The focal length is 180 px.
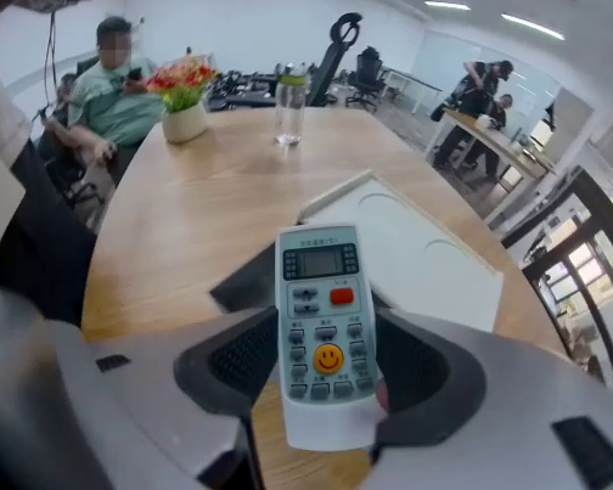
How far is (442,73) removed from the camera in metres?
2.55

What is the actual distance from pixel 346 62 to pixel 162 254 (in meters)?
5.83

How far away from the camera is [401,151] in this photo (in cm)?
46.1

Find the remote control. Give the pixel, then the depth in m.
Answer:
(325, 317), 0.100 m

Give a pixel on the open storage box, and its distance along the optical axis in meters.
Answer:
[426,245], 0.194 meters

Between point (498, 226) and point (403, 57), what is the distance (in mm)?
5318

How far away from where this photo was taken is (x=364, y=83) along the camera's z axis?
8.894 feet

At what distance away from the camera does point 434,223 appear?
8.31 inches

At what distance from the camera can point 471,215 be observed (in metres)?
0.34

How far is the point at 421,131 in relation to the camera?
8.386 ft

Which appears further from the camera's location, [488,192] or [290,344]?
[488,192]

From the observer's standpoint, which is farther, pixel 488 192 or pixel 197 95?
pixel 488 192

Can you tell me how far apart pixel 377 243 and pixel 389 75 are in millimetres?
5685

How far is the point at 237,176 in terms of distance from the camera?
33.6 centimetres

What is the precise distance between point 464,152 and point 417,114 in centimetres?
249.0

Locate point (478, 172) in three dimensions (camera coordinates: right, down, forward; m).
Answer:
(2.763, -1.118, 2.052)

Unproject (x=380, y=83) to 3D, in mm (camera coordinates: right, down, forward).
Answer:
(1451, -3327, 2728)

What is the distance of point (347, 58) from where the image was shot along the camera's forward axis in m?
3.28

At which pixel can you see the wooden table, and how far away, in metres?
(184, 232), 0.263 metres

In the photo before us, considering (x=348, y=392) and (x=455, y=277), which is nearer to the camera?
(x=348, y=392)
